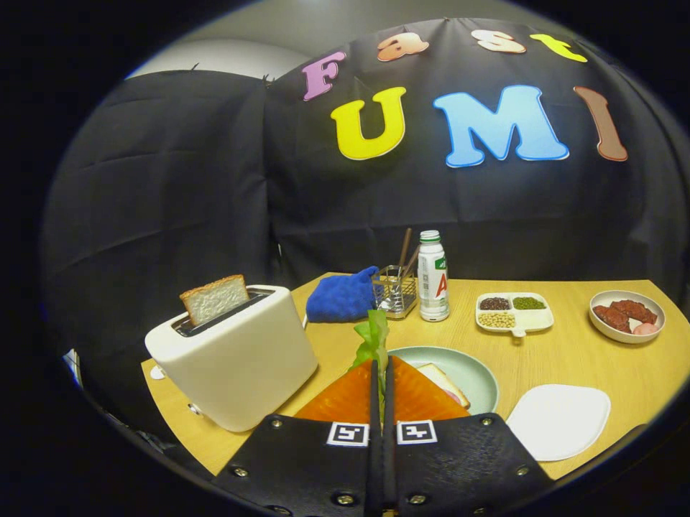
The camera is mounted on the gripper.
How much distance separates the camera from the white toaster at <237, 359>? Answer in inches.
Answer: About 9.2 inches.
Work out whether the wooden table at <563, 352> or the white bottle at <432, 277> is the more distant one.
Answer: The white bottle.
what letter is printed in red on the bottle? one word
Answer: A
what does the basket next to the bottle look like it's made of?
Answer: It looks like it's made of metal wire.
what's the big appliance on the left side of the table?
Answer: It's a white toaster with a slice of bread sticking out of the top.
